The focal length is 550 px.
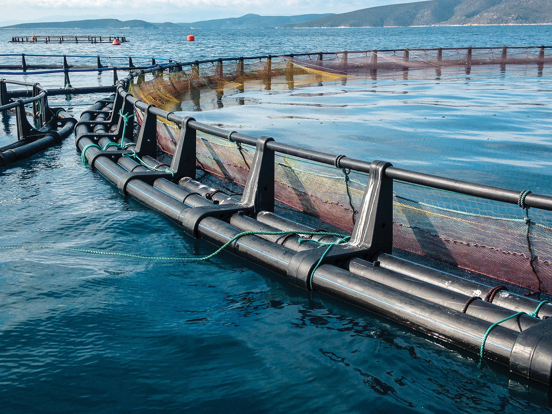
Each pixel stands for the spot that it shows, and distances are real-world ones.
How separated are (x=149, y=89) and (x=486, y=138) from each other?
1072cm

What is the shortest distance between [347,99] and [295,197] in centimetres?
1489

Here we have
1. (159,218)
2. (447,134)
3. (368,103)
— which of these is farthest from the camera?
(368,103)

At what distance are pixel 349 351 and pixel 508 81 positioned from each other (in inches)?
1086

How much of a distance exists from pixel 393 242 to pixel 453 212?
0.98m

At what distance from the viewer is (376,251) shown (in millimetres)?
5895

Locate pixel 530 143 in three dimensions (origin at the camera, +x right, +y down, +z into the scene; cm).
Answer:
(618, -155, 1312)

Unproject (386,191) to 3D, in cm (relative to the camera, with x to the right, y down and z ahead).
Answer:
(116, -16, 571)

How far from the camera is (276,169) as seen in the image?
25.4 ft

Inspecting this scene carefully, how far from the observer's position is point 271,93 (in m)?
24.3

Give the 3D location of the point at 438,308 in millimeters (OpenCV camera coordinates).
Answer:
(1395, 870, 4704)

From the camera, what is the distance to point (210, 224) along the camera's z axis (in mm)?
6999

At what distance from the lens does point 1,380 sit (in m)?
4.24

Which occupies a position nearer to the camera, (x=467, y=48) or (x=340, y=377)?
(x=340, y=377)

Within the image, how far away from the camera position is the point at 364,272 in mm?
5526

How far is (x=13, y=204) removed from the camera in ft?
28.6

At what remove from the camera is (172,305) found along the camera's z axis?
18.1 feet

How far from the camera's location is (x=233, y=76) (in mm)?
28250

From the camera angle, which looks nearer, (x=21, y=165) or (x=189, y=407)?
(x=189, y=407)

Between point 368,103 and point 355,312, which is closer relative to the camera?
point 355,312

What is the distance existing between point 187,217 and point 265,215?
3.42ft

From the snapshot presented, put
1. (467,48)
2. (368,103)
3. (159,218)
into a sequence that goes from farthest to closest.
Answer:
(467,48) > (368,103) > (159,218)

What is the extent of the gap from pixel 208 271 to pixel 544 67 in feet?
126
